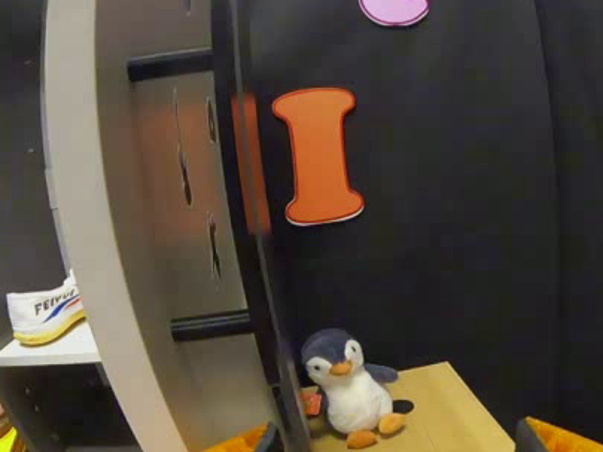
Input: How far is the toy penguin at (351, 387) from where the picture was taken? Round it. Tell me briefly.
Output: Roughly 0.69 m.
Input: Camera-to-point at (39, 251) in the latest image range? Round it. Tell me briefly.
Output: Approximately 0.64 m.
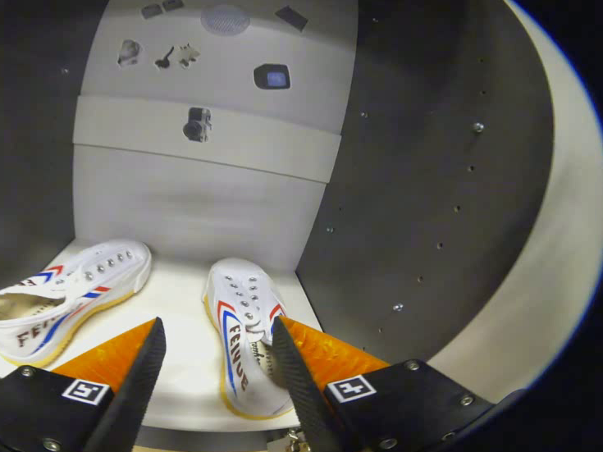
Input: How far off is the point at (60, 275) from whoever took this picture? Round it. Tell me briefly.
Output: Estimated at 0.16 m.
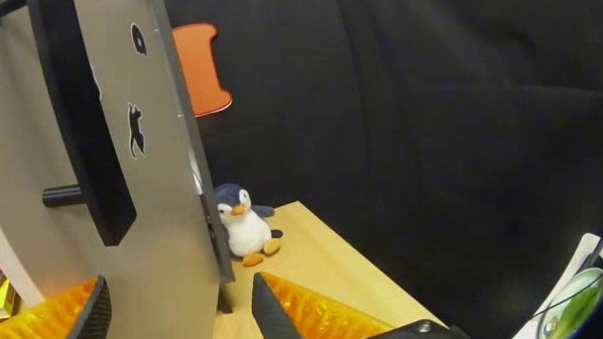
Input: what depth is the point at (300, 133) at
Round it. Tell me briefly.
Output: 0.94 m.
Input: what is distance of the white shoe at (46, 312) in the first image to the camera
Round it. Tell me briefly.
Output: 0.49 m from the camera.
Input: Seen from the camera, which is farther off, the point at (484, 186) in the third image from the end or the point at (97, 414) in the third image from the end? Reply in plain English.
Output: Farther: the point at (484, 186) in the third image from the end
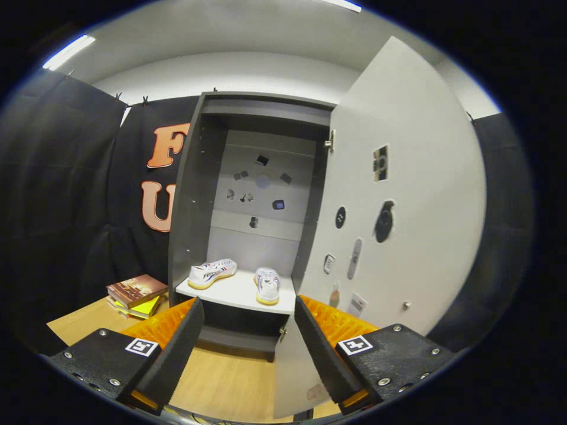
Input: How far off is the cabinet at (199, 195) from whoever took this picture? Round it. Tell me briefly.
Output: Estimated at 0.51 m.
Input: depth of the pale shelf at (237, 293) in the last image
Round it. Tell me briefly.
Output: It's roughly 0.47 m from the lens.
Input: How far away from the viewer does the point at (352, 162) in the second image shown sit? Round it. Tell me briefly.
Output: Maybe 0.29 m.
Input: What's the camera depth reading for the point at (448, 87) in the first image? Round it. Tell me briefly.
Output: It's 0.85 m away.
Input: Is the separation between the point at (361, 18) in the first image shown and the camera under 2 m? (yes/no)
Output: yes
